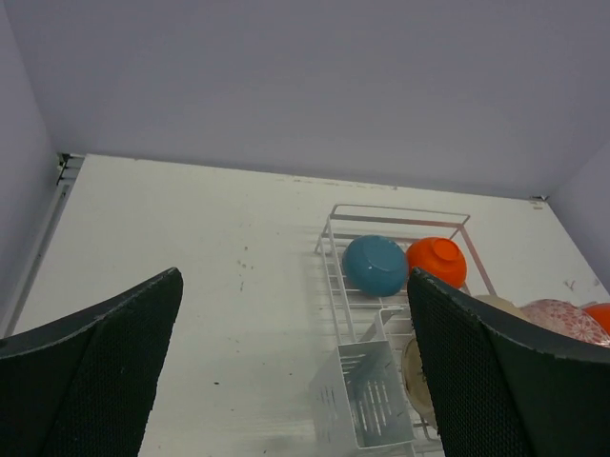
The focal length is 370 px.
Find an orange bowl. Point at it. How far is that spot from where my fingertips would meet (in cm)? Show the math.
Where the fingertips would meet: pixel (290, 292), depth ≈ 14.8 cm
Orange bowl: pixel (437, 256), depth ≈ 61.8 cm
Forward = object depth − fingertip depth = 61.8 − 14.8 = 47.0 cm
Right of the fingertips ≈ 21.8 cm
Down from the fingertips ≈ 1.8 cm
Distance = √(forward² + right² + down²) = √(47.0² + 21.8² + 1.8²) = 51.8 cm
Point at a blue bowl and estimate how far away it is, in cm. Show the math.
Position in the image: (374, 262)
Edge pixels: (375, 235), (375, 295)
Size in pixels = 295 − 235 = 60 px
Physical size ≈ 10.1 cm
Distance from the camera = focal length × physical size ÷ size in pixels = 370 × 10.1 ÷ 60 = 62.3 cm
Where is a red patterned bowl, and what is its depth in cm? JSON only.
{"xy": [556, 316], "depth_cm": 29.4}
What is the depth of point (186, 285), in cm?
59.0
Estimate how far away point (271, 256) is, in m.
0.663
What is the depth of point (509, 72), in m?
0.704
